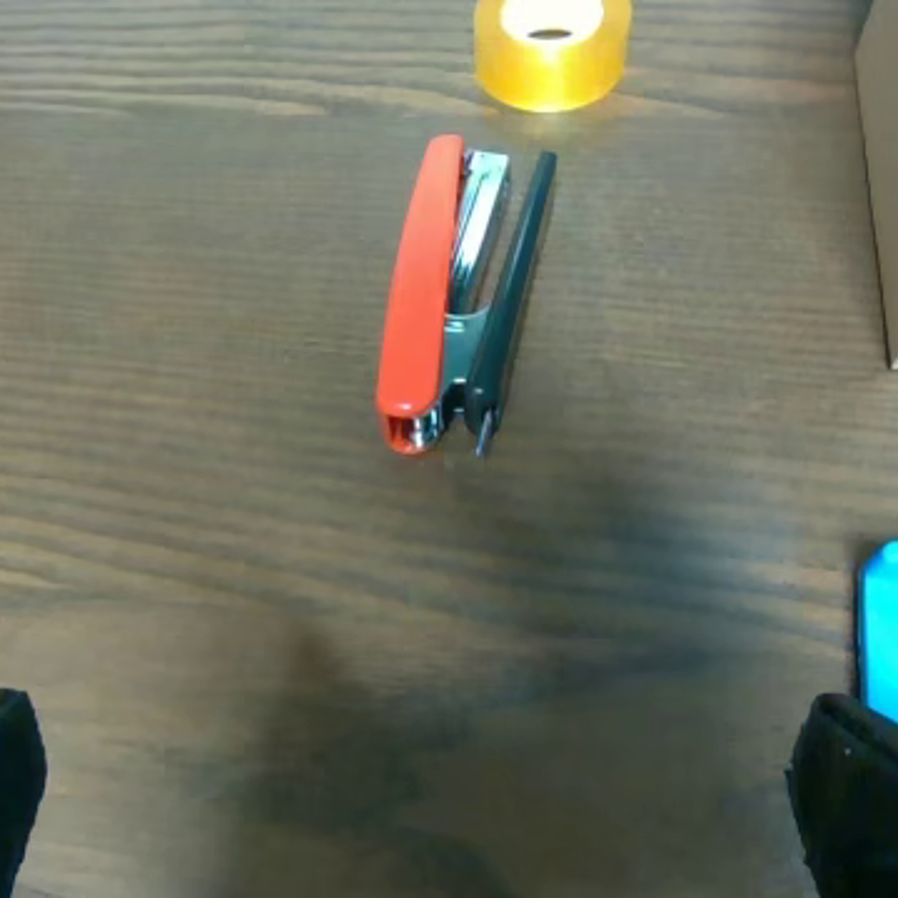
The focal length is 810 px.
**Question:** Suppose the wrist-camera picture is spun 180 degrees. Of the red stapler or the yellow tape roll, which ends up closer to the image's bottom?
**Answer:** The yellow tape roll.

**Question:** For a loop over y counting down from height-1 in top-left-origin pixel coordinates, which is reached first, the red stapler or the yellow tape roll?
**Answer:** The red stapler.

